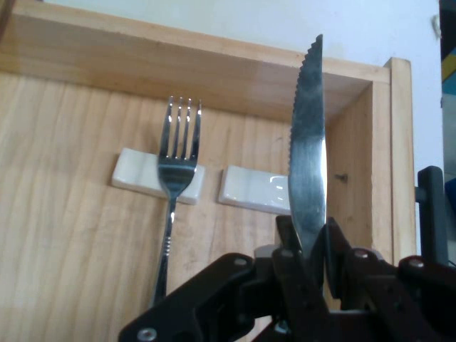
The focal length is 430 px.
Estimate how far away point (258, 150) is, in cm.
40.3
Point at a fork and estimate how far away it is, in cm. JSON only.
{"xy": [176, 170], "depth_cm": 35.9}
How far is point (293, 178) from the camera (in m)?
0.17
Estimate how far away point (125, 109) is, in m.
0.40
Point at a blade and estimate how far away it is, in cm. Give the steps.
Location: (308, 146)
Opposite edges: (290, 147), (325, 147)
Apparent span = 325 - 290 = 35 px
Actual span ≈ 1.4 cm
Distance from the camera = focal length * actual span / apparent span = 430 * 1.4 / 35 = 17.2 cm
